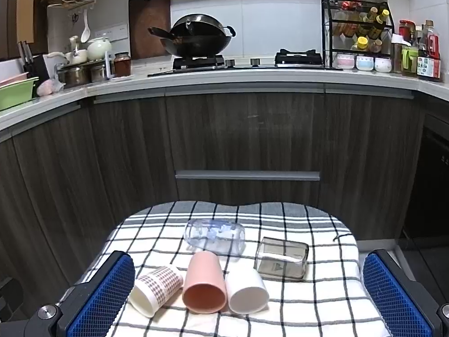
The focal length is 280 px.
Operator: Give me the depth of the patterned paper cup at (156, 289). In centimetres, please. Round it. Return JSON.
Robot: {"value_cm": 41}
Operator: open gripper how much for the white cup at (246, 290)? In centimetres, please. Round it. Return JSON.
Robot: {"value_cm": 6}
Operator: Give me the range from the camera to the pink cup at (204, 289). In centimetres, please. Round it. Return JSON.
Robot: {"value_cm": 44}
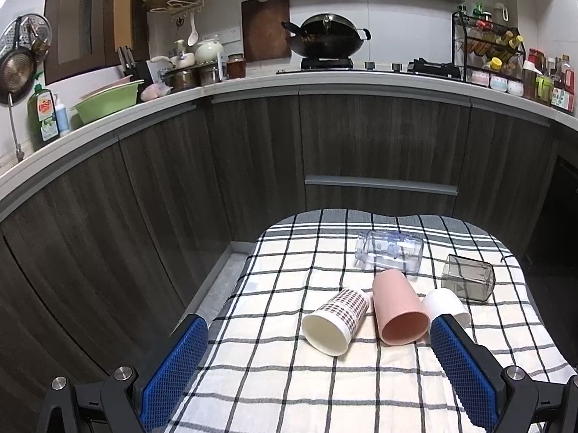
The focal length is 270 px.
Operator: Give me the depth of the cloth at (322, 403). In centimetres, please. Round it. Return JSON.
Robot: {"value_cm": 30}
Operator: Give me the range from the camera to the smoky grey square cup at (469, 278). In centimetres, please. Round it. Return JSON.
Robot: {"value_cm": 43}
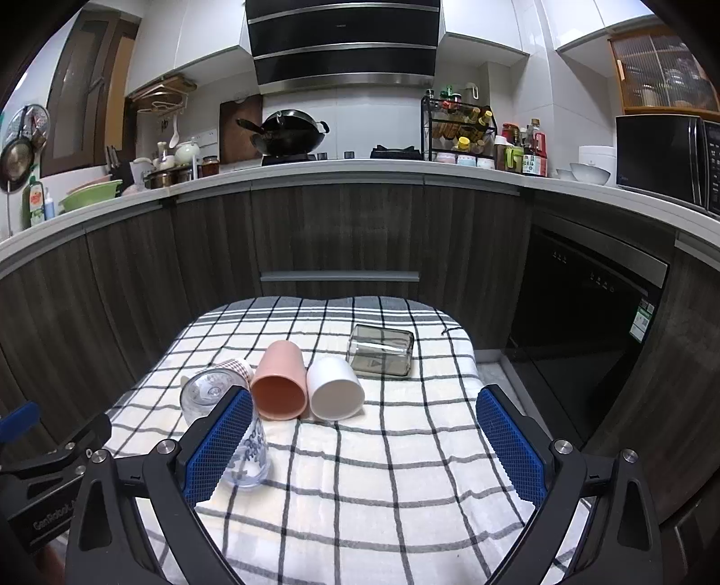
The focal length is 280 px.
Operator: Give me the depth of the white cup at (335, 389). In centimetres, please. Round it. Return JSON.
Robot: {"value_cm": 31}
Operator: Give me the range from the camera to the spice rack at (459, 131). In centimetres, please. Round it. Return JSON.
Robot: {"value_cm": 107}
